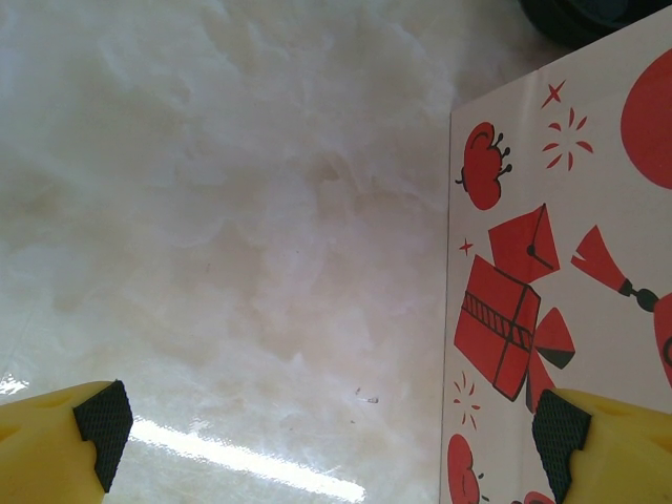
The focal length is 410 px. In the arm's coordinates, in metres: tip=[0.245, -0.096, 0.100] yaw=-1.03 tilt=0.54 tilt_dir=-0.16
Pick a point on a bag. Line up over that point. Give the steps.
Bag: pixel (557, 295)
Spot straight below the gripper: (257, 325)
Offset right in the image ≈ 0.089 m
Offset up in the image ≈ 0.019 m
Image right, in the arm's axes = (cos(yaw), sin(yaw)) = (cos(-1.03), sin(-1.03)) = (0.515, -0.857)
Image up, in the arm's axes = (-sin(yaw), cos(yaw)) = (0.857, 0.515)
Move = offset right * image right + offset up * image up = 0.089 * (0.515, -0.857) + 0.019 * (0.857, 0.515) = (0.062, -0.066) m
New position = tip + move = (0.245, -0.096) + (0.062, -0.066) = (0.307, -0.162) m
Length of the move = sqrt(0.062^2 + (-0.066)^2) = 0.091 m
Lined up already (within 0.02 m)? 0.091 >= 0.02, so no
